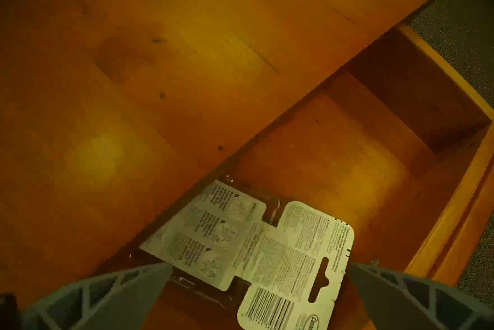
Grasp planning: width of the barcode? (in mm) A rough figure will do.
28

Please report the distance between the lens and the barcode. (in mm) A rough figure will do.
181

